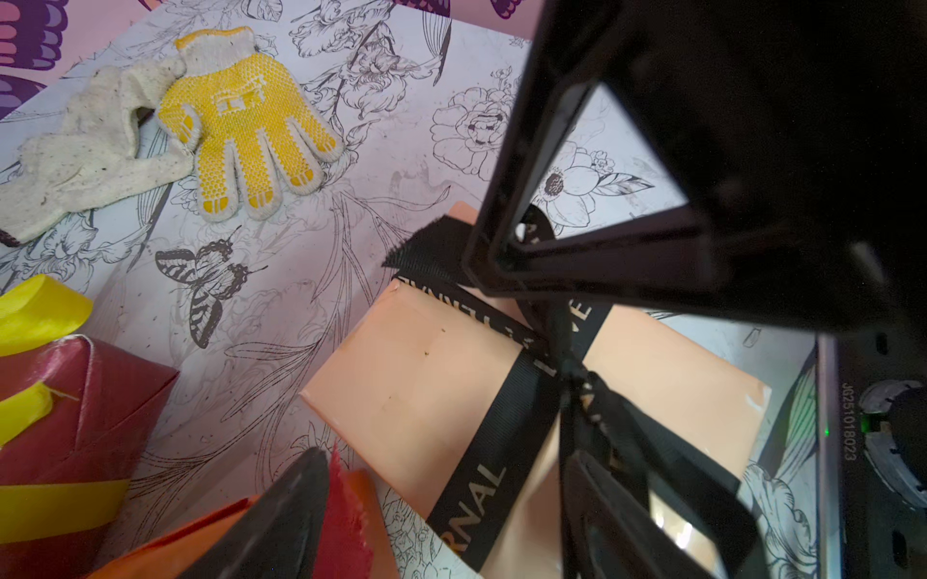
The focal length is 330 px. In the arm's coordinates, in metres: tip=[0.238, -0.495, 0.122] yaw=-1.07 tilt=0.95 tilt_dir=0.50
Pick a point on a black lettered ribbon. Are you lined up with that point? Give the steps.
Black lettered ribbon: pixel (482, 450)
Where the gripper would land if it went straight down: (449, 466)
Error right in the image ≈ 0.013 m
Error up in the image ≈ 0.005 m
Image right, in the arm's axes = (cos(yaw), sin(yaw)) = (cos(-1.07), sin(-1.07)) = (0.480, -0.877)
Image up, in the arm's axes = (-sin(yaw), cos(yaw)) = (0.877, 0.480)
Move = error right × image right + error up × image up = 0.013 × (0.480, -0.877) + 0.005 × (0.877, 0.480) = (0.011, -0.009) m
New position = tip + move = (0.238, -0.495) + (0.011, -0.009) = (0.249, -0.504) m
Distance to move = √(0.011² + (-0.009)²) = 0.014 m
Lined up (within 0.02 m)? 0.014 < 0.02, so yes
